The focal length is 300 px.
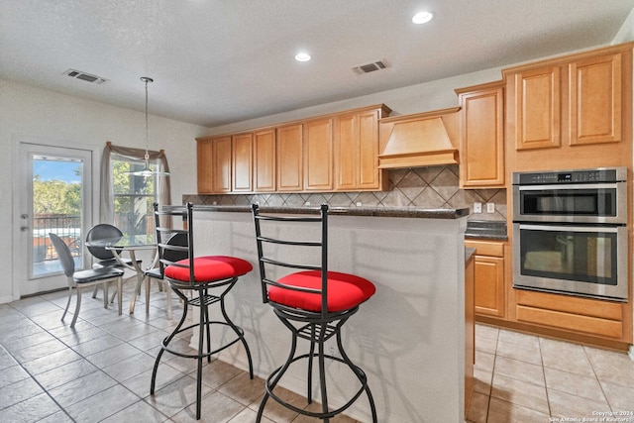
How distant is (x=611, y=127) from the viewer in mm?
2406

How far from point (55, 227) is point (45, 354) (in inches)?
97.4

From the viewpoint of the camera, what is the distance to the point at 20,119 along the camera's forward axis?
12.4ft

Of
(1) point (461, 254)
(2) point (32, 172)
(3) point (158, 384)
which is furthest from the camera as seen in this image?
(2) point (32, 172)

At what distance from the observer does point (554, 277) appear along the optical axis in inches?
103

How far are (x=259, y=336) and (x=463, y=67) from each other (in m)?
3.42

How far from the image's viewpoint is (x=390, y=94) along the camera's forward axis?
4.04m

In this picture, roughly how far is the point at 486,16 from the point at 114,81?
4.01m

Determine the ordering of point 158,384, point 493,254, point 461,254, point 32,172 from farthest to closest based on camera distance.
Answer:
point 32,172 > point 493,254 > point 158,384 > point 461,254

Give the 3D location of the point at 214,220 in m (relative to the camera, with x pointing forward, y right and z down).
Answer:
(2.29, -0.78, 0.07)

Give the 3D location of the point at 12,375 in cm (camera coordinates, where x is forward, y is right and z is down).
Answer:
(210, -212, 115)

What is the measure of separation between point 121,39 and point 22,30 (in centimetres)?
77

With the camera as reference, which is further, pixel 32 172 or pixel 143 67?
pixel 32 172

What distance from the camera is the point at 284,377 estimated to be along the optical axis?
1.94 m

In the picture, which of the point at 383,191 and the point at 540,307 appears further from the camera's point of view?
the point at 383,191

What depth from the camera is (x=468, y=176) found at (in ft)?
10.5

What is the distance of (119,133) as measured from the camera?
4.71 m

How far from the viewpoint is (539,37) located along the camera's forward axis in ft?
8.94

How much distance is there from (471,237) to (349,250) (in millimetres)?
1929

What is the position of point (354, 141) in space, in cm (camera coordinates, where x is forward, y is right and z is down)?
(400, 49, -93)

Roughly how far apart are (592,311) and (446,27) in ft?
8.69

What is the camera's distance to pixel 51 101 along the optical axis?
403 cm

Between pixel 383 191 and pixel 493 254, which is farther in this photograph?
pixel 383 191
